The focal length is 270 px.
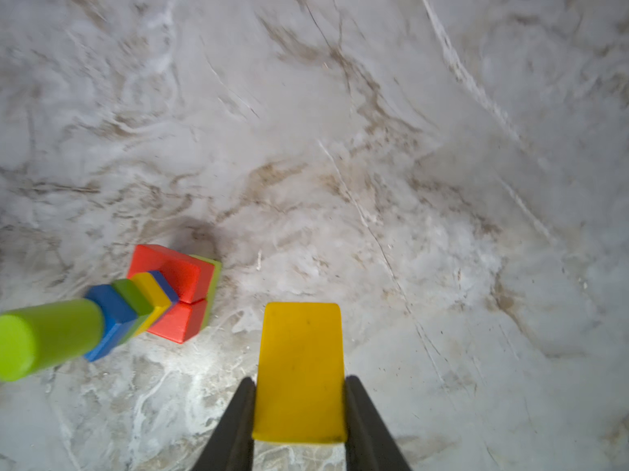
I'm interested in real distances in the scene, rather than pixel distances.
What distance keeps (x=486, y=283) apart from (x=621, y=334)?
107 mm

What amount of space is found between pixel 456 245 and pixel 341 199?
107 millimetres

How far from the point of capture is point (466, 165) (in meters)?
0.25

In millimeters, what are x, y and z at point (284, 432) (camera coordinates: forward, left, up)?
(81, 9, -55)

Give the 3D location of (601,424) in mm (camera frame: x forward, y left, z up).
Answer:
(234, -230, -142)

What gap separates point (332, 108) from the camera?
258 millimetres

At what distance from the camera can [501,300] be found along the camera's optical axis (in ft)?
0.80

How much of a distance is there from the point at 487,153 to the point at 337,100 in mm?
140

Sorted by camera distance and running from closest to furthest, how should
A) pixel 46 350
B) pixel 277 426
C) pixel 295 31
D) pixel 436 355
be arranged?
pixel 277 426 → pixel 46 350 → pixel 436 355 → pixel 295 31

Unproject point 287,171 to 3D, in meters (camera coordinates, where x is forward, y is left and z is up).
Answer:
(0.258, 0.026, 0.056)

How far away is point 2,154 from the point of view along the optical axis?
0.912 feet

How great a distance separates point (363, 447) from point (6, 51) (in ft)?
1.56

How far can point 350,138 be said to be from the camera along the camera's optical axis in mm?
256

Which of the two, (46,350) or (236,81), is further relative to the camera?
(236,81)

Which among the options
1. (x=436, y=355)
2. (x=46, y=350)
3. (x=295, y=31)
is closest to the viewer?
(x=46, y=350)

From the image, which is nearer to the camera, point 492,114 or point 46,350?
point 46,350

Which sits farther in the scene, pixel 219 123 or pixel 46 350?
pixel 219 123

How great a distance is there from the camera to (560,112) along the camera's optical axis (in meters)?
0.25

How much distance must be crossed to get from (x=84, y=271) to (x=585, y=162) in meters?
0.47

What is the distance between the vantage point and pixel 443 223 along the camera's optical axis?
0.813ft

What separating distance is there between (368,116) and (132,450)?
373 mm

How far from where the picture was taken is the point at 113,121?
271 mm

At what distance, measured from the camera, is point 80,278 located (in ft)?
0.88
